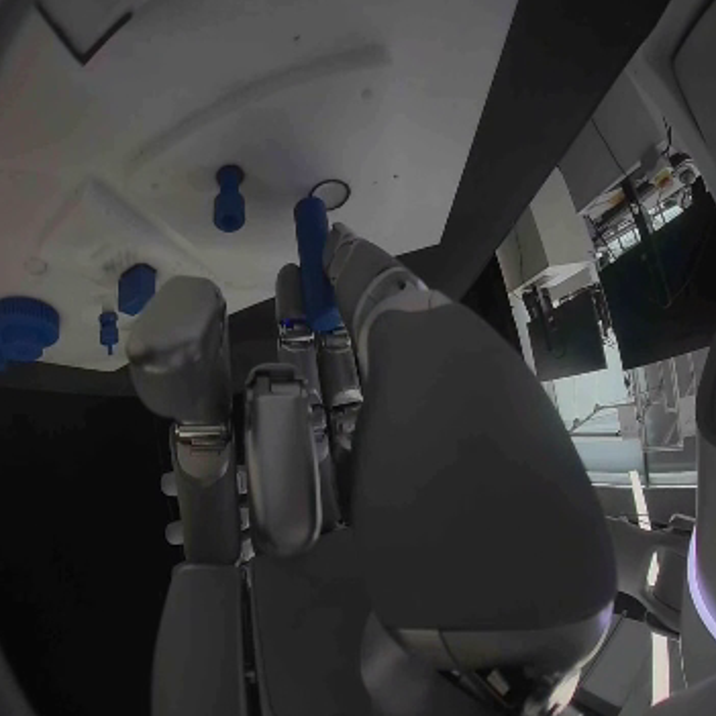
Find which of the spot at [219, 96] and the spot at [555, 202] lies farther from the camera. The spot at [555, 202].
Can you tell how far the spot at [217, 233] is from the camera? 13.5 cm.
Does the spot at [345, 139] or the spot at [539, 215] sit farther from the camera? The spot at [539, 215].
